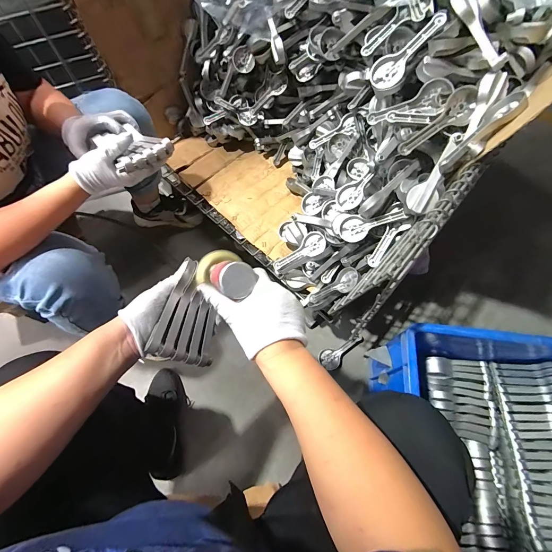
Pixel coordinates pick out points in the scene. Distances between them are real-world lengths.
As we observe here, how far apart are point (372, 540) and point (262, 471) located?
0.528 meters

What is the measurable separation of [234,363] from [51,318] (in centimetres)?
42.9

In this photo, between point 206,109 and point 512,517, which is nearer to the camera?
point 512,517

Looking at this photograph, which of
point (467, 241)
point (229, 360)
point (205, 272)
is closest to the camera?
point (205, 272)

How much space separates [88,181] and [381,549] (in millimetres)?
536

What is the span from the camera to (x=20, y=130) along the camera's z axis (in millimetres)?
505

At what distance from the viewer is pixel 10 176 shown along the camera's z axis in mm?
499

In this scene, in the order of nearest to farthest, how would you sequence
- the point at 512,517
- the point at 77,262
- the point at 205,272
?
the point at 205,272, the point at 77,262, the point at 512,517

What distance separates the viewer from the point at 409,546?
0.756 ft

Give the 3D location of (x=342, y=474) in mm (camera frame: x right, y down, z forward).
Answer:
(59, 176, 264)

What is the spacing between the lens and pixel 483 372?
64.2 cm

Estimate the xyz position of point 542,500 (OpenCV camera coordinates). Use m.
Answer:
(0.468, 0.394, 0.523)

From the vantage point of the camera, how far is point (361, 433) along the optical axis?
0.278 m

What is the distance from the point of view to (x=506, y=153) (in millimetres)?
1247

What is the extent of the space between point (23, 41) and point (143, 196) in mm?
379

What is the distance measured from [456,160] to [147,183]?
69.4 centimetres

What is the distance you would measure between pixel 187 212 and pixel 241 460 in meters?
0.703

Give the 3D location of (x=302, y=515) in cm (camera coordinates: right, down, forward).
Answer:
(3.1, 27.9, 34.7)

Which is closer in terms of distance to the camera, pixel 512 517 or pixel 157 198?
pixel 512 517

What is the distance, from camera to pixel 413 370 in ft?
1.721

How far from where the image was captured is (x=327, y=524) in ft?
0.847

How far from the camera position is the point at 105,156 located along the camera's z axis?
412mm

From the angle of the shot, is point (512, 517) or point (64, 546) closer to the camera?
point (64, 546)
